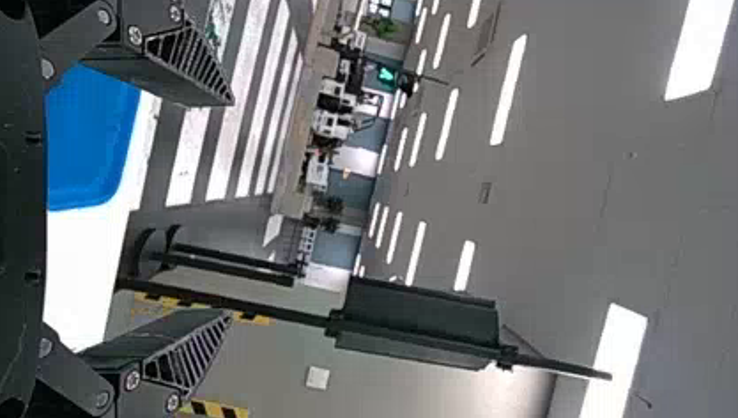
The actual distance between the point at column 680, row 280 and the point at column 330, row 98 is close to nineteen feet.
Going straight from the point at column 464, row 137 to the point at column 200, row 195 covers eleven feet.
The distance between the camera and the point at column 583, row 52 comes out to nine feet.
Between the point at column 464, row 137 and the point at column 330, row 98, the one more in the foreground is the point at column 464, row 137.
